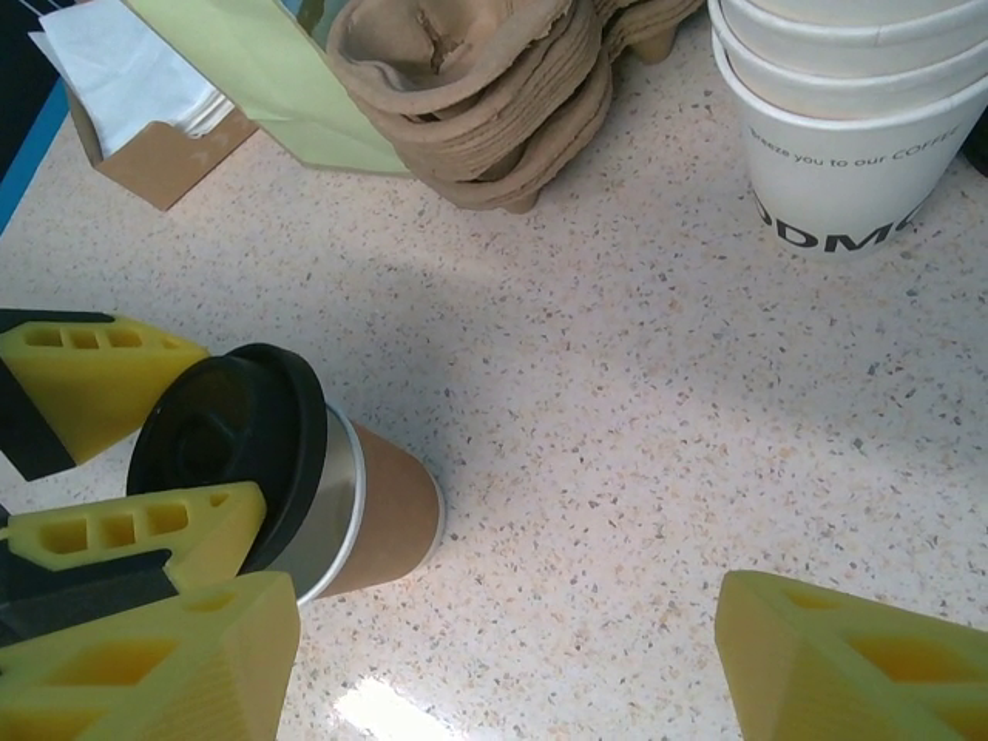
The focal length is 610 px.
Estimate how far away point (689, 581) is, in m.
0.249
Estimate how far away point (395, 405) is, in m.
0.332
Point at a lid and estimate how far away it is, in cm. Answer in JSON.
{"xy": [241, 417], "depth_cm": 20.1}
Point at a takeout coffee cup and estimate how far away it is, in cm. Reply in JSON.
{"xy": [355, 517], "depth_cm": 21.5}
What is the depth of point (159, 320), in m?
0.435
